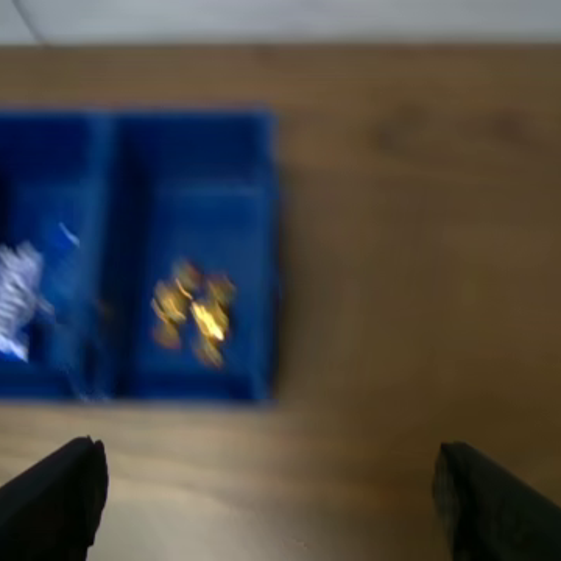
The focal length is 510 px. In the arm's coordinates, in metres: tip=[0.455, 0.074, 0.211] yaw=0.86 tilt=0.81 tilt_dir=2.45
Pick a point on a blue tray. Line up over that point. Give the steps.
Blue tray: pixel (151, 181)
Spot straight below the gripper: (283, 447)
Gap right in the image ≈ -0.095 m
Gap up in the image ≈ 0.173 m
Image right, in the arm's axes = (cos(yaw), sin(yaw)) = (cos(0.86), sin(0.86)) = (0.652, 0.758)
Image up, in the arm's axes = (-sin(yaw), cos(yaw)) = (-0.758, 0.652)
Move = gap right × image right + gap up × image up = -0.095 × (0.652, 0.758) + 0.173 × (-0.758, 0.652) = (-0.193, 0.041) m
Target = tip + move = (0.455, 0.074) + (-0.193, 0.041) = (0.262, 0.115) m
Distance to move = √((-0.193)² + 0.041²) = 0.197 m
Lined up to begin with (within 0.02 m)? 0.197 ≥ 0.02, so no
